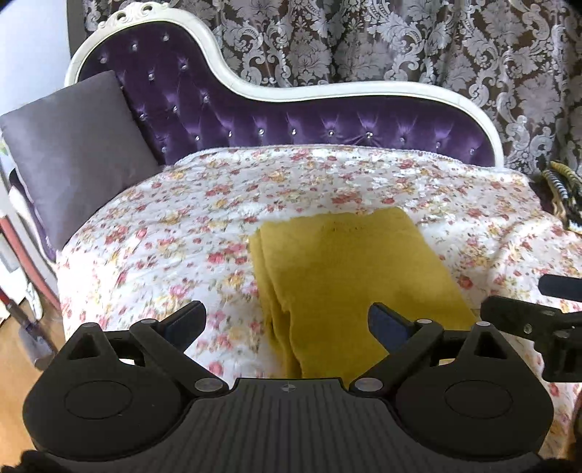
<question>What depth would a depth sensor at the camera report for the floral bedspread at 182,226?</question>
<answer>41.2 cm.</answer>
<question>Which of these two is further from the camera: the grey cushion at 73,153, the surface at 427,138?</question>
<answer>The surface at 427,138.</answer>
<question>In this picture, how far from the camera is the yellow garment at 349,269?</question>
<answer>27.3 cm.</answer>
